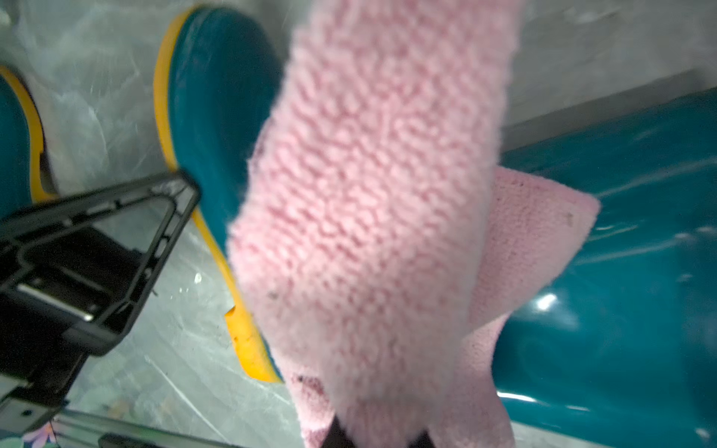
The point at (574, 137) lies at roughly 0.129 metres from the camera.
Of the two, the point at (228, 173) and the point at (165, 434), the farther is the point at (165, 434).
From the viewpoint of this photo, the point at (216, 157) is 0.139 metres away.
The straight-line distance between the point at (165, 434) and the point at (574, 137) is 0.547 metres.
The Euclidean distance from the point at (658, 411) to the point at (216, 157) measures 0.276 metres.
Relative to the camera, the point at (658, 411) sits at a depth of 0.137 metres.
